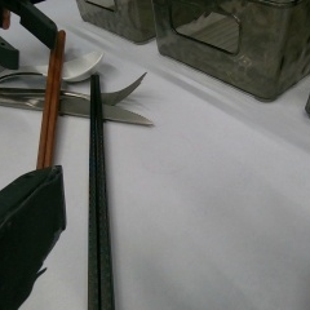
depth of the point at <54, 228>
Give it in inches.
3.2 in
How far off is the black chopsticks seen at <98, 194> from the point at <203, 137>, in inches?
3.4 in
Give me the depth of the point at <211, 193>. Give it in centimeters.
17.6 cm
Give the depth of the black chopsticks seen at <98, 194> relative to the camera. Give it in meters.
0.182 m
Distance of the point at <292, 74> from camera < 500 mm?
yes
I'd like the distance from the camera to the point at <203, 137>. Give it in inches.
8.3 in
